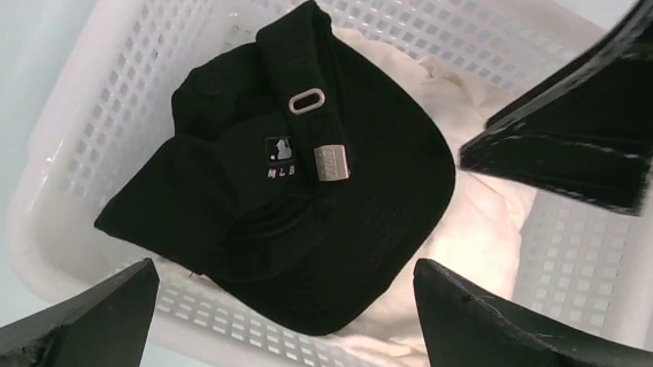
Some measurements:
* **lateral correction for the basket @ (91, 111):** left
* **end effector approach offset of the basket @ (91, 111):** 105 mm
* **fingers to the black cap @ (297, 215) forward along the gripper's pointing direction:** 82 mm
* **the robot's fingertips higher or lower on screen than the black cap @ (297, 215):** lower
